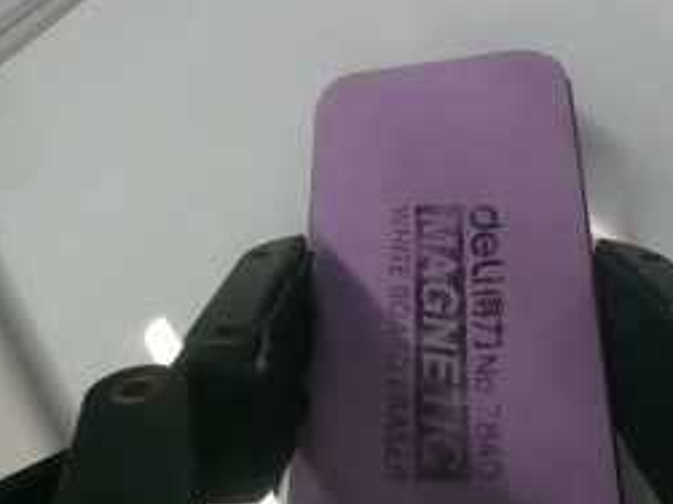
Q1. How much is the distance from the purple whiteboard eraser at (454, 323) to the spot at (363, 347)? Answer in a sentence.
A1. Taking depth into account, the purple whiteboard eraser at (454, 323) and the spot at (363, 347) are 1.4 cm apart.

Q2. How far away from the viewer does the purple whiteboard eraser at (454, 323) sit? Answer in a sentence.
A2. The camera sees the purple whiteboard eraser at (454, 323) at a depth of 8.4 cm.

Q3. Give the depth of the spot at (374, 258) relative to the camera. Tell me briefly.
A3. The depth of the spot at (374, 258) is 9.1 cm.

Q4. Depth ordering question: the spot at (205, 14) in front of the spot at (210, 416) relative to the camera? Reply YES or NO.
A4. NO.

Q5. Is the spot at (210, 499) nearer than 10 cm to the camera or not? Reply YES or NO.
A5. YES.

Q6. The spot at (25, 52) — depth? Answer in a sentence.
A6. The range from the camera to the spot at (25, 52) is 20.1 cm.

